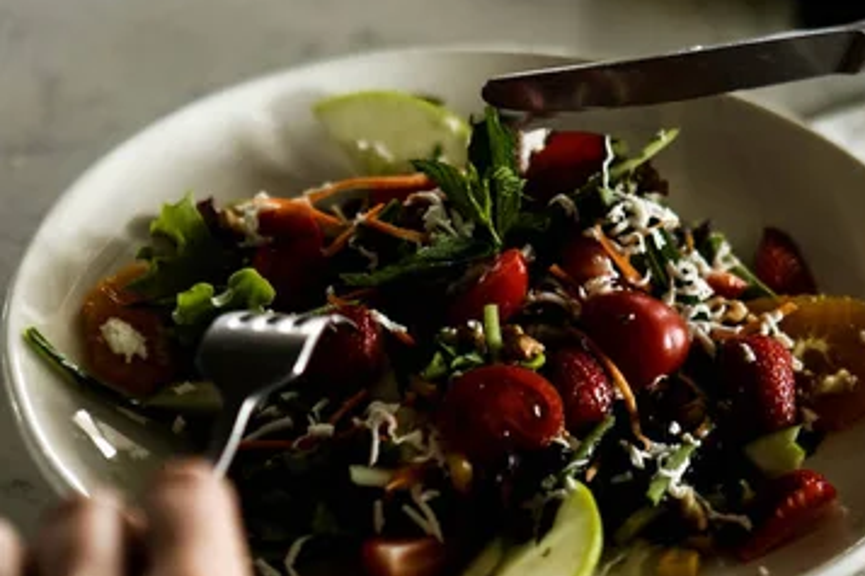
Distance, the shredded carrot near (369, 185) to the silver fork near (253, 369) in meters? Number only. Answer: 0.127
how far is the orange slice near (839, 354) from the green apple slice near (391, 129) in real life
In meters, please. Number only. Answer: 0.164
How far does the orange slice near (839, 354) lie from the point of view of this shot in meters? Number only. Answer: 0.737
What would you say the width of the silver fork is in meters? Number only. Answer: 0.025
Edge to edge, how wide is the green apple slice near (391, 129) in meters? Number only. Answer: 0.026
